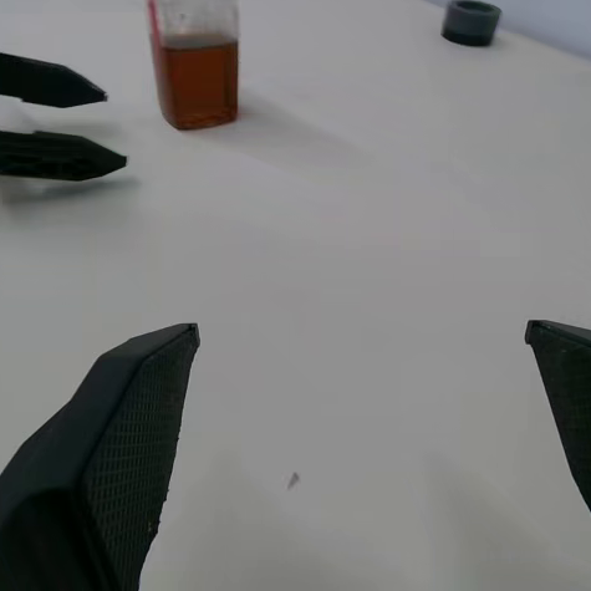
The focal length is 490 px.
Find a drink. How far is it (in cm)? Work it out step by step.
Location: (194, 65)
Endpoints: (195, 35), (195, 127)
Size in pixels = 127 - 35 = 92 px
True size ≈ 6.7 cm
Depth = focal length * true size / size in pixels = 490 * 6.7 / 92 = 35.7 cm
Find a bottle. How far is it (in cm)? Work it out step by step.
Location: (192, 25)
Endpoints: (153, 61), (238, 61)
Size in pixels = 238 - 153 = 85 px
True size ≈ 5.9 cm
Depth = focal length * true size / size in pixels = 490 * 5.9 / 85 = 34.0 cm
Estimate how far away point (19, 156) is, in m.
0.270
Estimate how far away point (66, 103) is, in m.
0.349
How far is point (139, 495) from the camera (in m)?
0.070
